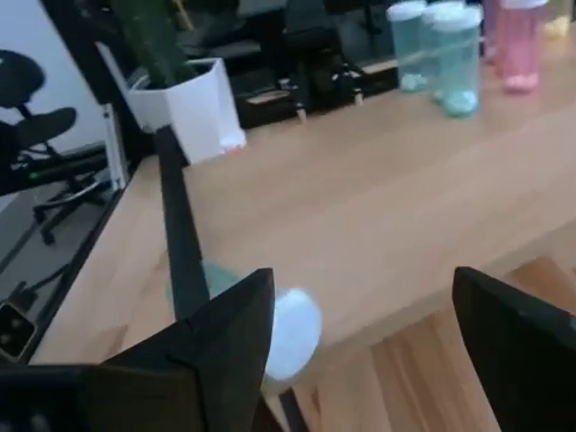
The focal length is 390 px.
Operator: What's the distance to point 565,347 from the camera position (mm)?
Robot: about 58 millimetres
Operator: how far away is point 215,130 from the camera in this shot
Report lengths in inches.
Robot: about 23.7 inches
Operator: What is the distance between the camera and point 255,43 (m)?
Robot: about 1.059 metres
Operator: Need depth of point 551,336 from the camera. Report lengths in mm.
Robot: about 61 millimetres
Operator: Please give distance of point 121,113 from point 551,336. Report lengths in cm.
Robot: about 76.1 centimetres
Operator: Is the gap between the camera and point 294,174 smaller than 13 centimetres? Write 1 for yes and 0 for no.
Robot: 0
